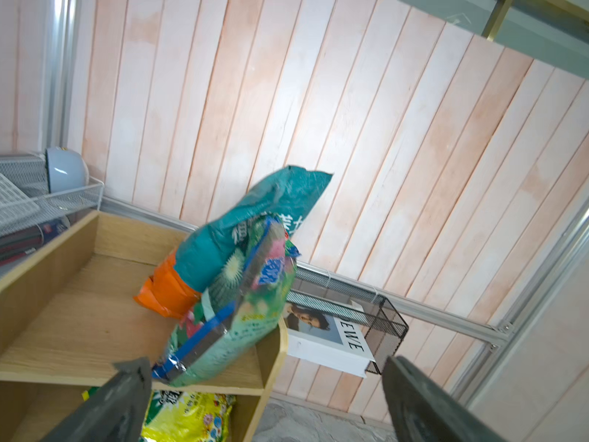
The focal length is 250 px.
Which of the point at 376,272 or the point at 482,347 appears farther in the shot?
the point at 482,347

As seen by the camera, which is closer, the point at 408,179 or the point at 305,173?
the point at 305,173

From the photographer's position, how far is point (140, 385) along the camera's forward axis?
0.08m

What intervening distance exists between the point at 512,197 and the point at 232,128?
682 mm

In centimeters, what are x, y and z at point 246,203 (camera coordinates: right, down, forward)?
(-5.6, -1.8, 27.7)

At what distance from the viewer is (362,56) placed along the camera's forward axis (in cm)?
54.8

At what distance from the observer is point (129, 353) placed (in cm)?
28.8

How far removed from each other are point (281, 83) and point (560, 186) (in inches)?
27.07

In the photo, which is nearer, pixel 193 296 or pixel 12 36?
pixel 193 296

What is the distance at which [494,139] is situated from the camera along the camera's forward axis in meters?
0.62

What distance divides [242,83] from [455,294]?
0.74 m

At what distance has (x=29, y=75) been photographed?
0.42m

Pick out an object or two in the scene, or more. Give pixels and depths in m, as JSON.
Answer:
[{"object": "thick white book", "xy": [349, 342], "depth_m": 0.539}]

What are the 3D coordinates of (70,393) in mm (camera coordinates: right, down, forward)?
(-350, 253, 343)

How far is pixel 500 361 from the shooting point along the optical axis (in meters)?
0.72

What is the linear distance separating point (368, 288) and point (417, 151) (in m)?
0.33

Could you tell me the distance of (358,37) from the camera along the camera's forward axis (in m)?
0.54

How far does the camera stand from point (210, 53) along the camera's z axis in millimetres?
509
